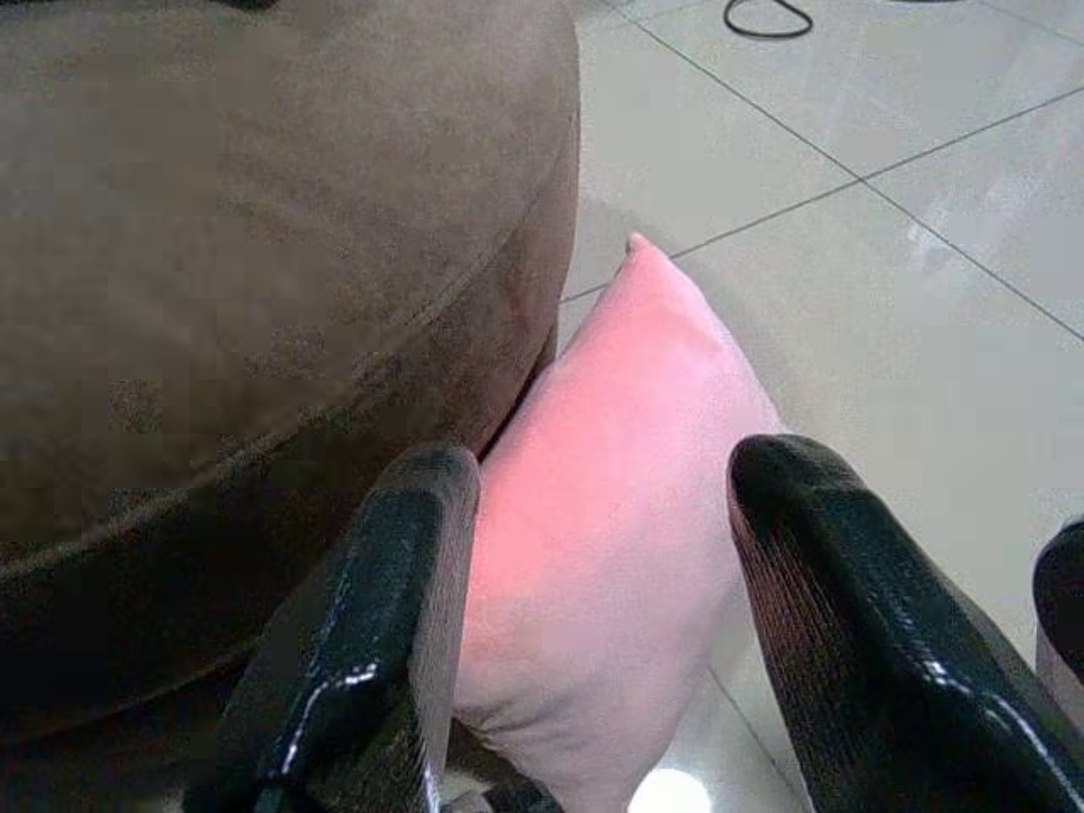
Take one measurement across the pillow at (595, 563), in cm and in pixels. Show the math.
True span: about 37.0 cm
Opposite edges: (521, 772), (695, 287)
Span in pixels = sqrt((695 - 521)^2 + (772 - 287)^2) = 515 px
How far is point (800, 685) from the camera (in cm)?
7.8
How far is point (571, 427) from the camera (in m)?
0.458
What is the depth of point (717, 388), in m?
0.516
